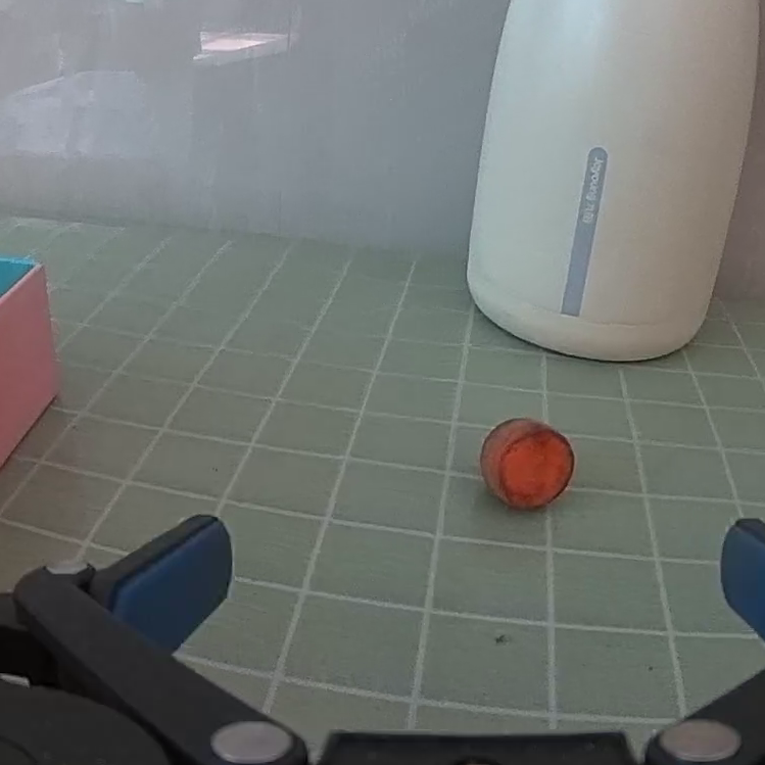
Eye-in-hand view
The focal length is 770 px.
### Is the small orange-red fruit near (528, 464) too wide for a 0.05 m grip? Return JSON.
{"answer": false}

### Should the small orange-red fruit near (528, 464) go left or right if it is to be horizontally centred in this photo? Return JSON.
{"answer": "left"}

